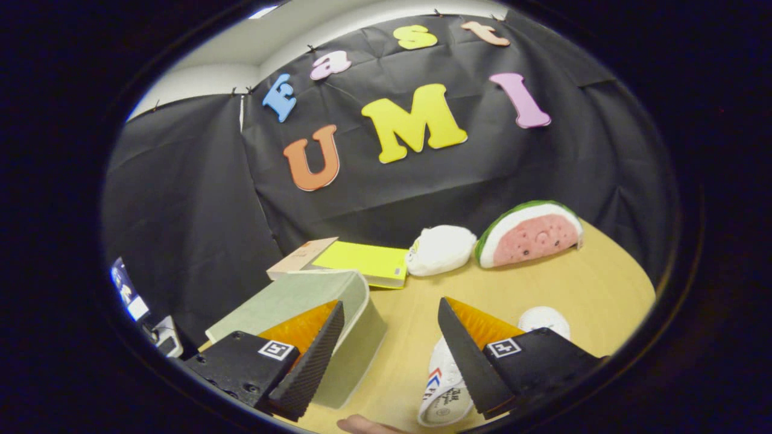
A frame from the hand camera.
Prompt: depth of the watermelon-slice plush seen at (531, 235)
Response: Looks like 35 cm.

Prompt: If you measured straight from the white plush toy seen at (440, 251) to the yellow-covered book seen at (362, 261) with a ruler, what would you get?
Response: The distance is about 21 cm.

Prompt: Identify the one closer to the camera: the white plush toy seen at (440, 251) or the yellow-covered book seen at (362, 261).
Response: The white plush toy is closer.

